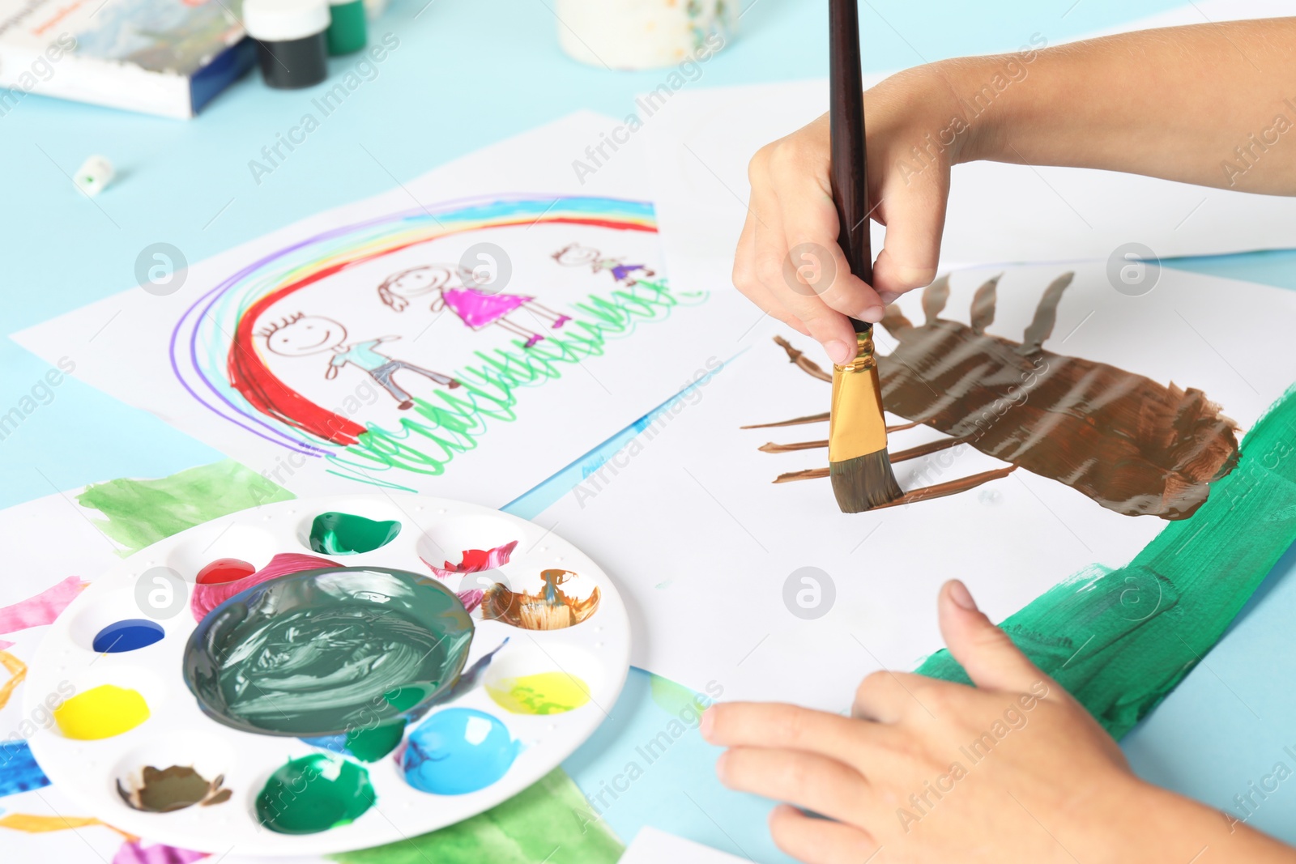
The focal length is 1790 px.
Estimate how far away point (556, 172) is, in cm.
77.4
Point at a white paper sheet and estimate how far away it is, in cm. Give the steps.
Position in the image: (351, 300)
Edges: (19, 341), (745, 315)
Apparent span = √((745 − 19)² + (341 − 315)²) = 726 px
Actual span ≈ 26.4 cm
Depth = focal length × actual span / apparent span = 1790 × 26.4 / 726 = 65.1 cm
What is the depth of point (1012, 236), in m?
0.705
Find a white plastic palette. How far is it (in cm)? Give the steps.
Position in the image: (269, 754)
Edges: (30, 712), (626, 619)
Apparent span = √((626 − 30)² + (712 − 619)²) = 603 px
Actual span ≈ 16.8 cm
Depth = focal length × actual span / apparent span = 1790 × 16.8 / 603 = 49.9 cm
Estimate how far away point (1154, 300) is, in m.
0.660
